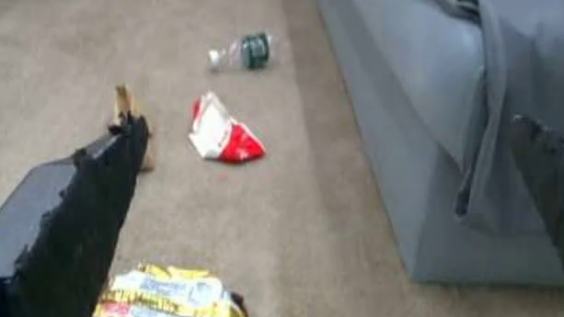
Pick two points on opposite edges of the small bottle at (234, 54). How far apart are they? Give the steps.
Real size ≈ 15.9 cm
Edge pixels: (209, 59), (273, 48)
Size in pixels = sqrt((273 - 209)^2 + (59 - 48)^2) = 65 px
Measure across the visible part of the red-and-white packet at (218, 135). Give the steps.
Real size ≈ 14.4 cm
Edge pixels: (193, 110), (245, 162)
Size in pixels = sqrt((245 - 193)^2 + (162 - 110)^2) = 74 px
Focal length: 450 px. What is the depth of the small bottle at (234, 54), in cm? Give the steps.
Distance = focal length * real size / size in pixels = 450 * 15.9 / 65 = 110.1 cm
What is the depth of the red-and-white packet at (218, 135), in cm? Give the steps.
Distance = focal length * real size / size in pixels = 450 * 14.4 / 74 = 87.6 cm
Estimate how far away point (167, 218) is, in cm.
70.3
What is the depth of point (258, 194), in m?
0.769
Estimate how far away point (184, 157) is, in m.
0.826
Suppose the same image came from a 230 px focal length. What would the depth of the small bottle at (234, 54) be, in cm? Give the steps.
Distance = focal length * real size / size in pixels = 230 * 15.9 / 65 = 56.3 cm
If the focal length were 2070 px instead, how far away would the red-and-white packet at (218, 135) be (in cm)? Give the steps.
Distance = focal length * real size / size in pixels = 2070 * 14.4 / 74 = 402.8 cm
